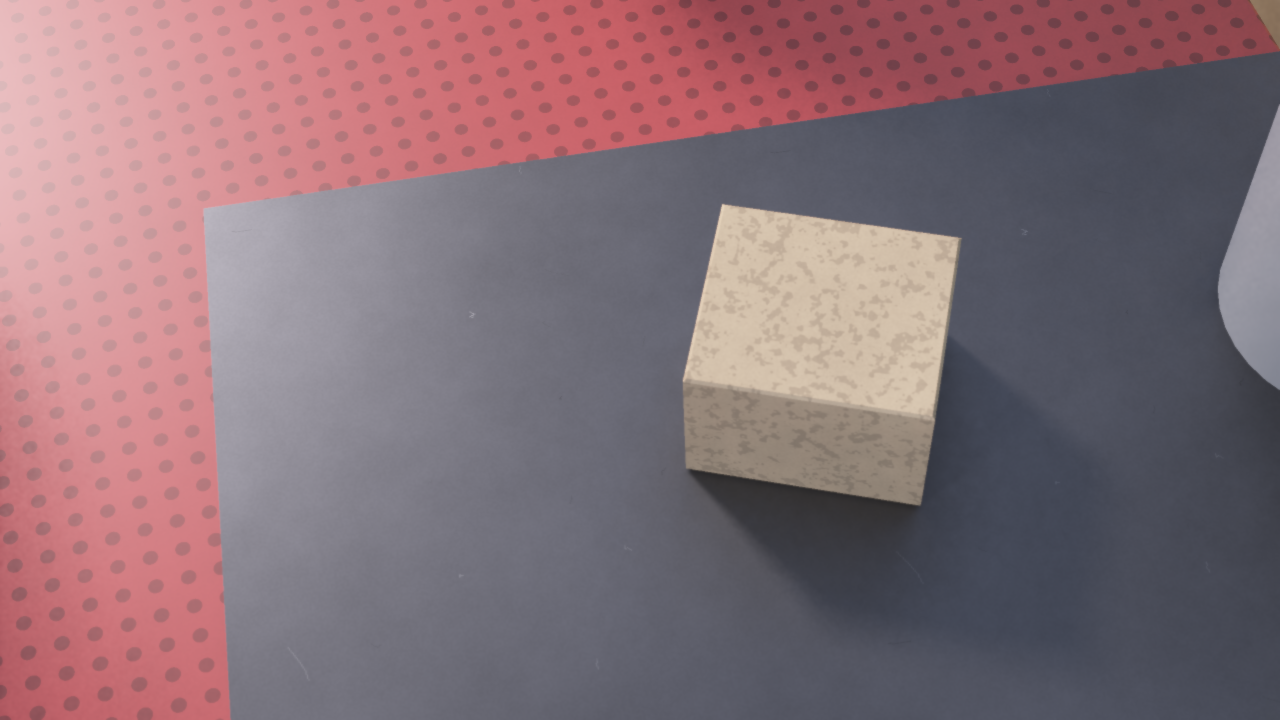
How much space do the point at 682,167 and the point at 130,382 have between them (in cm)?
17.9

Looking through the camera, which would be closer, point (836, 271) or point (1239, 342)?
point (836, 271)

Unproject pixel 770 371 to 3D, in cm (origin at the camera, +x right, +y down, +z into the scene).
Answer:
(3.4, 0.3, 54.1)

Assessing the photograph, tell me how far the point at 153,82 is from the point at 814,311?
24.7 centimetres

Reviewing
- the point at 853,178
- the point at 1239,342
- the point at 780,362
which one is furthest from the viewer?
the point at 853,178

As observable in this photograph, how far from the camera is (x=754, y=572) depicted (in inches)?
22.19

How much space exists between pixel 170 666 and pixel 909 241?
0.758 feet

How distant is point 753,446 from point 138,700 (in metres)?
0.179

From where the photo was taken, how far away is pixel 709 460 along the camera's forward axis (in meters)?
0.574

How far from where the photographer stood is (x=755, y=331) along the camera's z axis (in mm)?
547

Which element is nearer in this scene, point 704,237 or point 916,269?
point 916,269

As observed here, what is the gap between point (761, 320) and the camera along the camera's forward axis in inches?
21.62

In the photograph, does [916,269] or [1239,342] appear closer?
[916,269]

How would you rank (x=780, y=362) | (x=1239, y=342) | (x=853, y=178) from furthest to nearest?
(x=853, y=178)
(x=1239, y=342)
(x=780, y=362)

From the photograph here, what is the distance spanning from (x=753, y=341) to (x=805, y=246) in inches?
1.33

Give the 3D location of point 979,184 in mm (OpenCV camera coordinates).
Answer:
(104, -54, 630)

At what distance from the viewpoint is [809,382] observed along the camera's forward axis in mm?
538

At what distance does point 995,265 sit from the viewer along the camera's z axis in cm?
61.4

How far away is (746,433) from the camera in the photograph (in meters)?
0.557

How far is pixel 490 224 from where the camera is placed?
629 mm

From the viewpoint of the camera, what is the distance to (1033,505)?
571 mm

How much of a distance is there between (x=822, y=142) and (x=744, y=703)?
0.188 meters

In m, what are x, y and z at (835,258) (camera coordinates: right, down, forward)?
(0.053, -0.028, 0.559)
